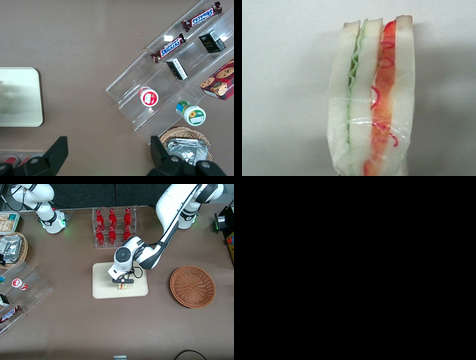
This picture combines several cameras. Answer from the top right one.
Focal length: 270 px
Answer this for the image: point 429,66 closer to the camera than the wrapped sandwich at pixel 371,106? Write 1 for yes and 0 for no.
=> 0
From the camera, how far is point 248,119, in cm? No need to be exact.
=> 25 centimeters
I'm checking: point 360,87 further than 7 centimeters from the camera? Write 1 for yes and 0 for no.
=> 1
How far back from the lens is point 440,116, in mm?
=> 228 millimeters
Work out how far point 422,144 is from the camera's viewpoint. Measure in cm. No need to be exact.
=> 24 centimeters
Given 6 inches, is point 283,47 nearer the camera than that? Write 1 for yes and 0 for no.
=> 0
